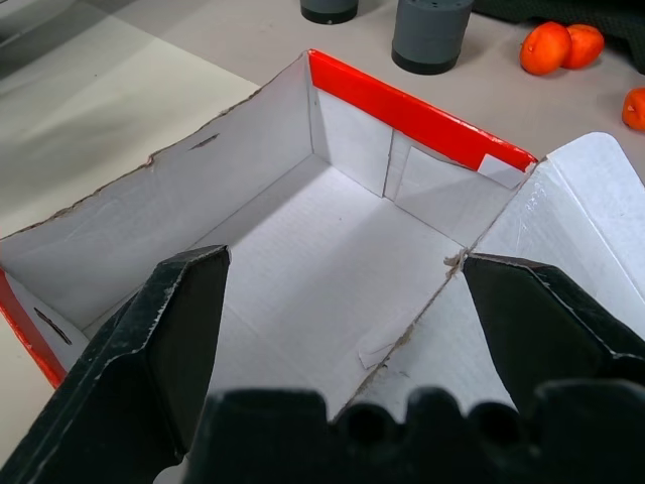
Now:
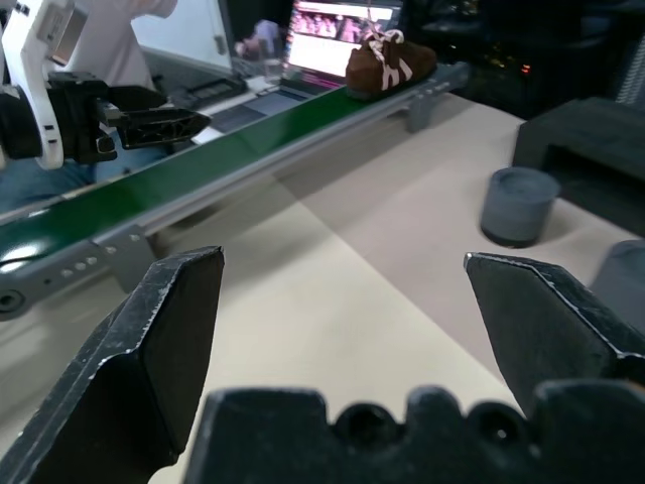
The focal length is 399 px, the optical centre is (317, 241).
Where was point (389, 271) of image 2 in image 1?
[215, 57]
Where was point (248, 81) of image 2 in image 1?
out of view
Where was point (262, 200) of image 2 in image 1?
[65, 19]
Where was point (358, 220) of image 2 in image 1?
[178, 22]
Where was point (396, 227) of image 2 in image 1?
[218, 22]
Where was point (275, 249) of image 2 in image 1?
[92, 60]
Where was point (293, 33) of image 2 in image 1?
out of view
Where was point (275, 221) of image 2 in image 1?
[86, 37]
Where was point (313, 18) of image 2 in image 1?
out of view
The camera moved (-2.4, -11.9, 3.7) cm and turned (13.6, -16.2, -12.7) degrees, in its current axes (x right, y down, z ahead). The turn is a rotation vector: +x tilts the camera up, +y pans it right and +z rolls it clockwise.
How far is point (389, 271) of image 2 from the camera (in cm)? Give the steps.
Same point in image 1: (215, 57)
Lens distortion: small
With the camera's turn undone = (215, 57) rotated by (-13.6, 16.2, 12.7) degrees = (362, 160)
Parallax in y = 160 - 271 = -111 px
Pixels from centre = 160 - 241 = -81 px
Depth = (focal length * move down - pixels from centre * move ahead) / parallax = (399 * (-11.9) - (-81) * 3.7) / (-111) = (-4748.1 - (-299.7)) / (-111) = -4448.4 / (-111) = 40.1 cm
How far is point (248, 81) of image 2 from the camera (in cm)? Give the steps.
Same point in image 1: out of view, so can't triangulate
Depth by eye ~ 106.0 cm
